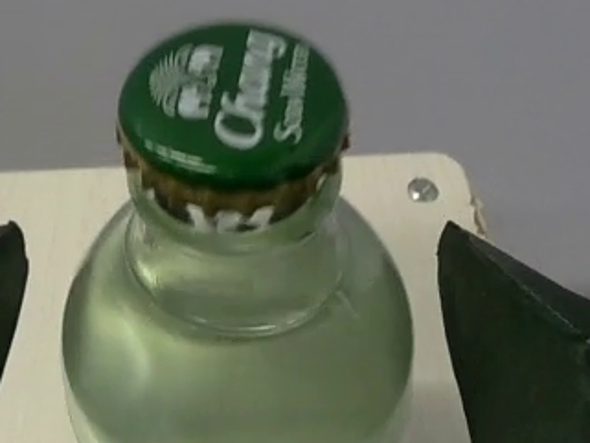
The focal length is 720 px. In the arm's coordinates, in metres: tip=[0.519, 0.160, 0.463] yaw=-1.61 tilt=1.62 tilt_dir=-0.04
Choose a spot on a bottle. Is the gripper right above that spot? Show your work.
Bottle: at (241, 342)
Spot straight below the gripper: (241, 425)
Offset right in the picture ≈ 0.004 m
Offset up in the picture ≈ -0.038 m, after correcting for the viewing angle (in raw pixels, the point is above the landing spot)
Picture right, in the arm's axes = (cos(yaw), sin(yaw)) = (cos(-1.61), sin(-1.61)) = (-0.039, -0.999)
Picture up, in the arm's axes = (-sin(yaw), cos(yaw)) = (0.999, -0.039)
Move = offset right × picture right + offset up × picture up = 0.004 × (-0.039, -0.999) + (-0.038) × (0.999, -0.039) = (-0.038, -0.003) m
Goal = tip + move = (0.519, 0.160) + (-0.038, -0.003) = (0.481, 0.157) m
Distance to move = √((-0.038)² + (-0.003)²) = 0.038 m
Lined up (within 0.02 m)? 0.038 ≥ 0.02, so no
